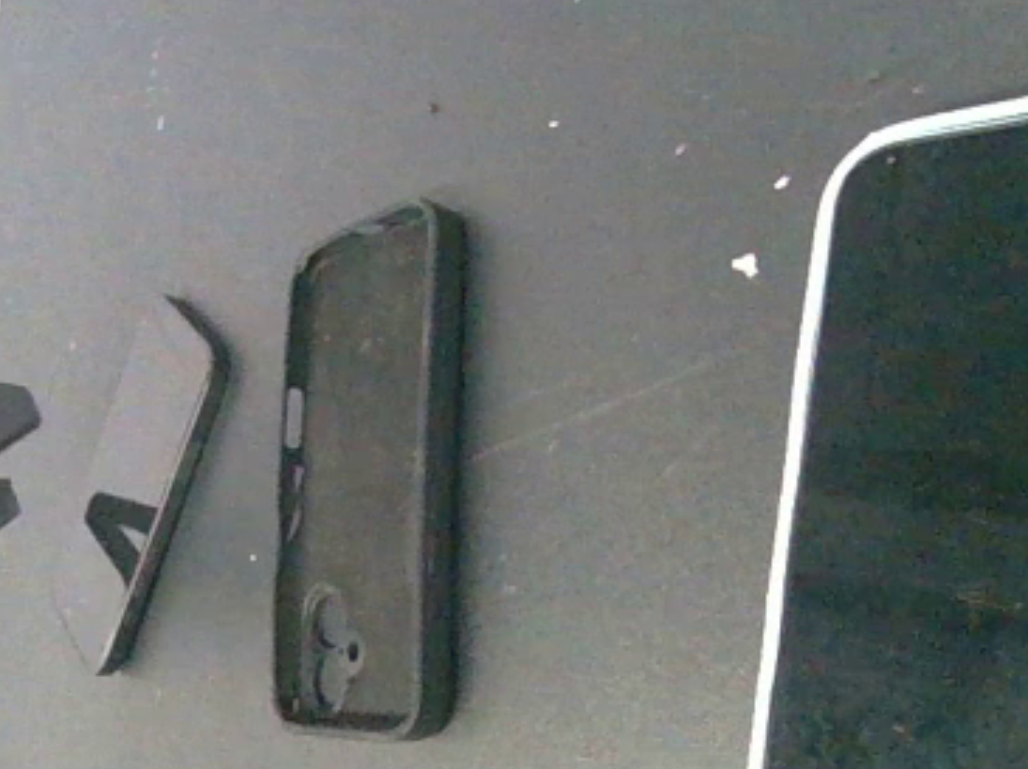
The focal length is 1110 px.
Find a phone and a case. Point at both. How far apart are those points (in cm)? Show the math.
Phone: at (136, 485), depth ≈ 43.9 cm
Case: at (373, 514), depth ≈ 32.3 cm
Gap across the image ≈ 11.3 cm
Depth gap = 43.9 − 32.3 = 11.6 cm
Straight-line distance = √(gap across the image² + depth gap²) = √(11.3² + 11.6²) = 16.2 cm
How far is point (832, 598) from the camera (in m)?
0.199
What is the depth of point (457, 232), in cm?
30.5
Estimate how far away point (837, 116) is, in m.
0.221
